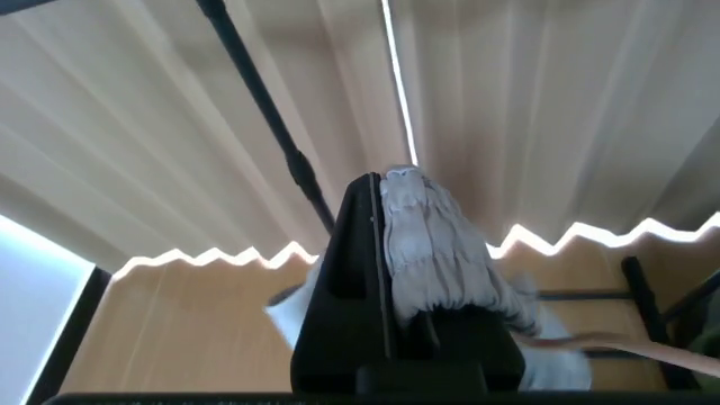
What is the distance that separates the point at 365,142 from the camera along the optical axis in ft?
2.941

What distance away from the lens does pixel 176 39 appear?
0.666m

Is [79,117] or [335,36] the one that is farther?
[79,117]

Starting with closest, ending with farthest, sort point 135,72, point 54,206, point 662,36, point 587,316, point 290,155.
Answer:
1. point 290,155
2. point 662,36
3. point 135,72
4. point 587,316
5. point 54,206

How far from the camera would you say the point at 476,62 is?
0.678 m

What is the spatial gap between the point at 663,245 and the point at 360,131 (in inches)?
37.39

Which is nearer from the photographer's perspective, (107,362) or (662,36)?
(662,36)

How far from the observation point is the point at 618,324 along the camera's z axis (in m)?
0.991

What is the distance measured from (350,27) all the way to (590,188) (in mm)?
732

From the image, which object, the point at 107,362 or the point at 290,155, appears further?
the point at 107,362

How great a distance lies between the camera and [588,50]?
63.0 centimetres

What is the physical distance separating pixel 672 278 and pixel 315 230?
1030 millimetres

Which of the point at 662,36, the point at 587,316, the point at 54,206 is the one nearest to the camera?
the point at 662,36

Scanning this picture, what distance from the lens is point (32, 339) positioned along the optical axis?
1282 millimetres

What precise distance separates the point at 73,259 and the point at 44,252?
0.362 feet

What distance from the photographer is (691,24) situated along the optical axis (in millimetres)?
588

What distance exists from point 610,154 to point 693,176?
22.3cm

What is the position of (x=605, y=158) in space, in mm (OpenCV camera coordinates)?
(577, -92, 843)

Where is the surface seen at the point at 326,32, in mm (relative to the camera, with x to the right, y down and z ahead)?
(-49, -299, 667)

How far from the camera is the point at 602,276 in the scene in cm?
106.6

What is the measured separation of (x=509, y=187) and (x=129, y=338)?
1.414 m

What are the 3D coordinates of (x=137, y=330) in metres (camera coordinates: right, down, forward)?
(-0.813, 0.498, 1.387)

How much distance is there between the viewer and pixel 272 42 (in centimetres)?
65.0
